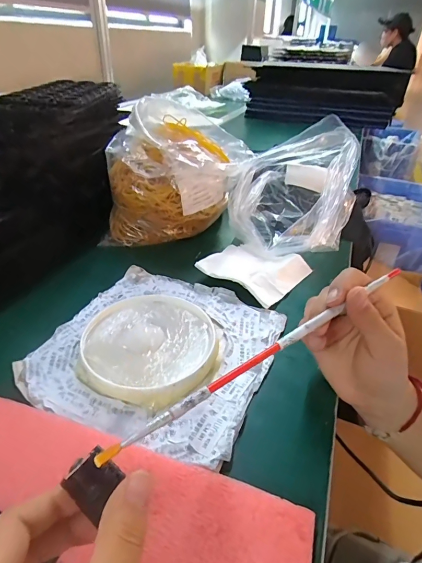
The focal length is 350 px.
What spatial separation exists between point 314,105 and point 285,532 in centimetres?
125.5

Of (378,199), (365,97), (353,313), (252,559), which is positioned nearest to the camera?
(252,559)

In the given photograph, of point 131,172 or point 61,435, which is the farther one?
point 131,172

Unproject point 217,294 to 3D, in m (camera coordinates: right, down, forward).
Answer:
(0.007, 0.015, 0.396)

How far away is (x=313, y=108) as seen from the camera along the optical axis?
1181 mm

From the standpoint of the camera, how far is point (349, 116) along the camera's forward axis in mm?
1197

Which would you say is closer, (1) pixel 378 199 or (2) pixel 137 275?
(2) pixel 137 275

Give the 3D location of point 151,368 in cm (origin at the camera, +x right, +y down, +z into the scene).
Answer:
(-5.1, 7.4, 29.7)

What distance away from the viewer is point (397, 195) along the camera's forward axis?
1639mm

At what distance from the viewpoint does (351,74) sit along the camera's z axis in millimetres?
1120

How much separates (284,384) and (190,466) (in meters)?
0.110

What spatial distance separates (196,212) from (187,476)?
331 mm

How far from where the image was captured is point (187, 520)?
0.207m

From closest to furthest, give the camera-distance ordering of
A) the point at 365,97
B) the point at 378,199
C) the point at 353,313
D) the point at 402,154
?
the point at 353,313 < the point at 365,97 < the point at 378,199 < the point at 402,154

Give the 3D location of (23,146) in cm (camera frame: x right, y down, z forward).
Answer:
(-21.6, -15.5, 40.3)

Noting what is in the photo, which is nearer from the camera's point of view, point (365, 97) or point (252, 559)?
point (252, 559)

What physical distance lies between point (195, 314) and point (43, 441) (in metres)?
0.169

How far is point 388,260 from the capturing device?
4.203ft

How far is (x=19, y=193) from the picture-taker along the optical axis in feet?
1.331

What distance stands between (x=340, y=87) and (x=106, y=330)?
1.179 m

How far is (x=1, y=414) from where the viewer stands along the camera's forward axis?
0.852 ft

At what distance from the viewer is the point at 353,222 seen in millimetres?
525

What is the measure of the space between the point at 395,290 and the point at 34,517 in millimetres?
1293
